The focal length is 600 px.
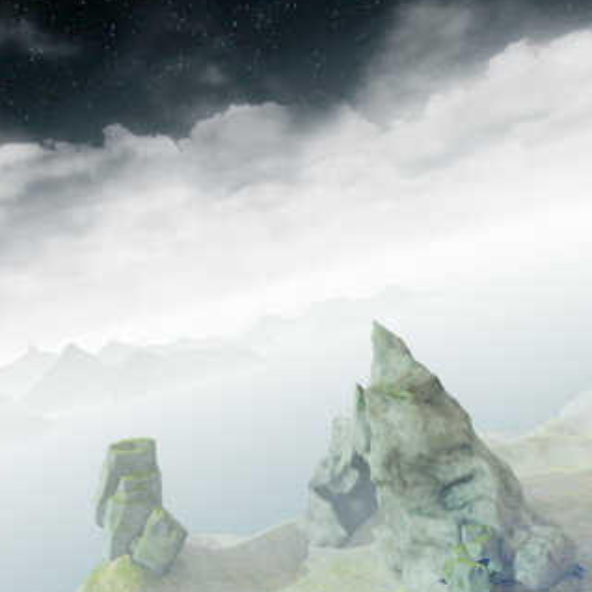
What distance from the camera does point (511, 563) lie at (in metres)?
60.1

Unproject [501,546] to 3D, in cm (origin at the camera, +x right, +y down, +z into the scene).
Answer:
(2117, 2614, 6134)

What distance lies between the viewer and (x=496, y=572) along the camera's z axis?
193 feet

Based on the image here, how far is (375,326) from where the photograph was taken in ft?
241

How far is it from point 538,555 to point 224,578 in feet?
133

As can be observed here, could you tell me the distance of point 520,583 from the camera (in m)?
58.3

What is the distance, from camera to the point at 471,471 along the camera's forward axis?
219 ft

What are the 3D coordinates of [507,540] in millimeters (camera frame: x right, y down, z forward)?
(21896, 25729, 61780)

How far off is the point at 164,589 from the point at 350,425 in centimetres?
3128

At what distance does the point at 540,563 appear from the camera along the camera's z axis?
2341 inches

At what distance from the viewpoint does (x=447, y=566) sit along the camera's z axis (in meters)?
60.4

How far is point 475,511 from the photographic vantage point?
63.8 meters

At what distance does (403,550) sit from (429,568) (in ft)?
21.1

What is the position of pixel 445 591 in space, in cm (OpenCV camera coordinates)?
(1482, 2961, 5872)

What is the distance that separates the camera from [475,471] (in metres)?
66.7
